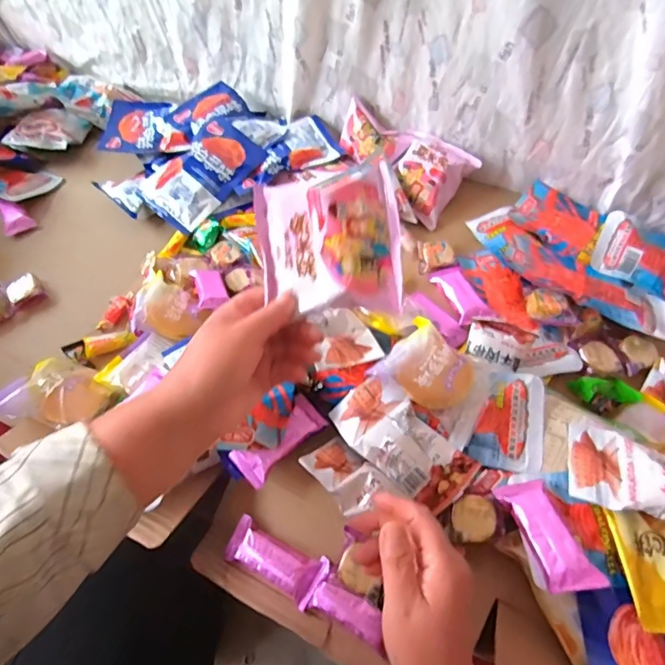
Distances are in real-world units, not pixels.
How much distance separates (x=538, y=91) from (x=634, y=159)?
0.142 meters

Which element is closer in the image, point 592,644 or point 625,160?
point 592,644

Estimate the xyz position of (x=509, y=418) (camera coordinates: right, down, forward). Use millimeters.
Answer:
(175, 85, 462)

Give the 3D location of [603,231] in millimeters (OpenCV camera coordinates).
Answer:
(352, -131, 608)

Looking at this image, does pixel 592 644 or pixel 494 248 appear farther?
pixel 494 248

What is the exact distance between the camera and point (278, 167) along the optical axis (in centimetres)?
68.5

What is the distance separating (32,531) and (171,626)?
0.850ft

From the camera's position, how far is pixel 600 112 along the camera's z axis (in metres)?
0.562

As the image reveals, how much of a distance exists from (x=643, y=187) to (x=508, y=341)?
303mm

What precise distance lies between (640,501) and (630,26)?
47.3cm

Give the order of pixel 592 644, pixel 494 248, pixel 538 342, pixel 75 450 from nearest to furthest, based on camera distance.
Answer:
pixel 75 450 < pixel 592 644 < pixel 538 342 < pixel 494 248

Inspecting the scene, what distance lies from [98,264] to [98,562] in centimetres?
46.8

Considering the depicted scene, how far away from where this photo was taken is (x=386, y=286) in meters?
0.372

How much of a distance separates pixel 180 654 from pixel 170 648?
1.6cm

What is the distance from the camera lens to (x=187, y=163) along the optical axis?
0.690 meters

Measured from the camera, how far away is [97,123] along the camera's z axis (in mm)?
792

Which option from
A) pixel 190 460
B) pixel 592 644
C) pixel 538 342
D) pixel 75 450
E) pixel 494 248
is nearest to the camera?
pixel 75 450

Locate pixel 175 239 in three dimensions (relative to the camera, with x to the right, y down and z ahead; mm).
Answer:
(-222, -131, 661)

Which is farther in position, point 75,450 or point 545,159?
point 545,159

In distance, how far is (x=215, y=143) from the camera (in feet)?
2.251

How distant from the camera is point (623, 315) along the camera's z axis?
0.534m

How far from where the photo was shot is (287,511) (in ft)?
1.538

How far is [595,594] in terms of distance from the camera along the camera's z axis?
15.22 inches
